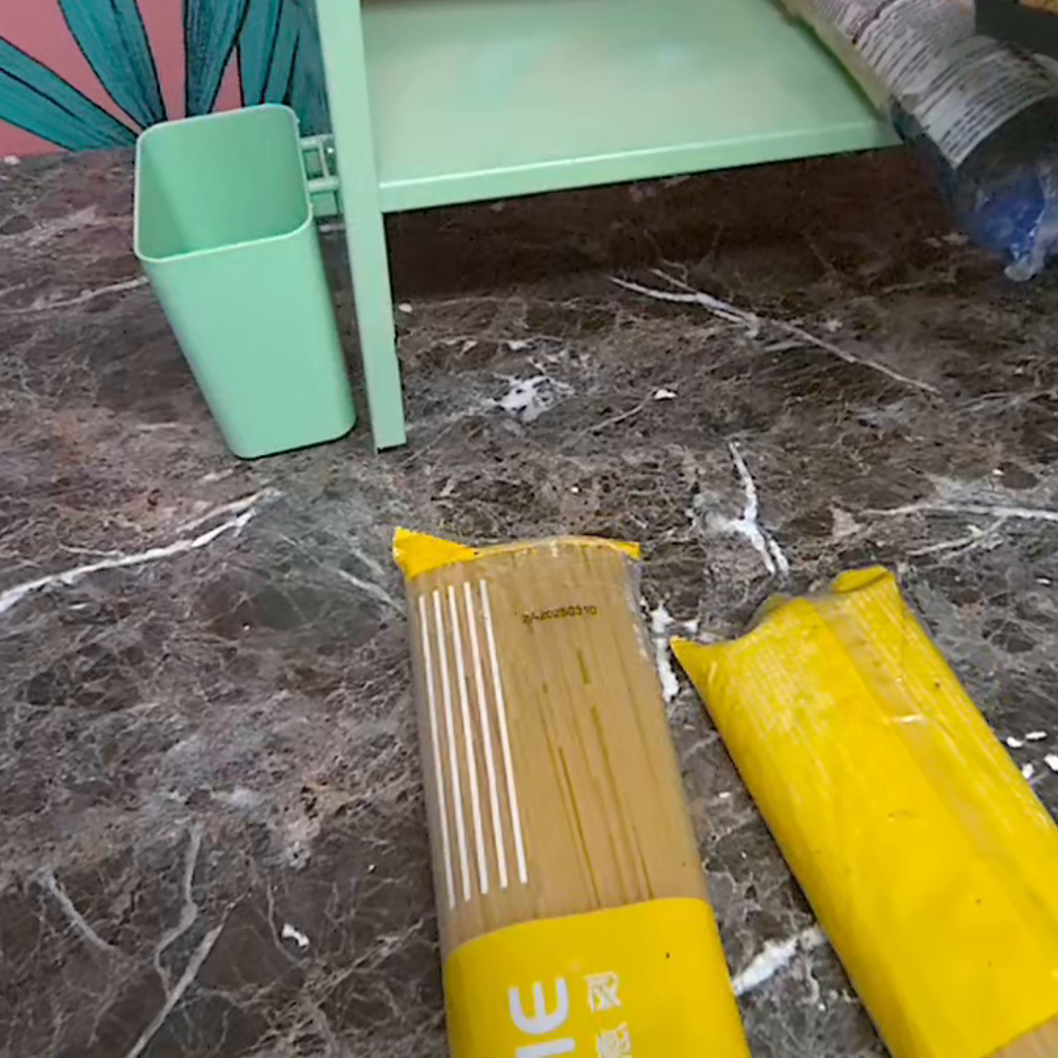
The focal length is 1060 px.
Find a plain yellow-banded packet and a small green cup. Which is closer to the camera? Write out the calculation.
Plain yellow-banded packet: pixel (1008, 985), depth ~ 29.2 cm
Small green cup: pixel (223, 212), depth ~ 44.5 cm
Depths: 29.2 < 44.5
Closer to the camera: plain yellow-banded packet
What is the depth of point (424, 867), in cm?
33.6
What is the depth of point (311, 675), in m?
0.381
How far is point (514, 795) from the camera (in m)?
0.321
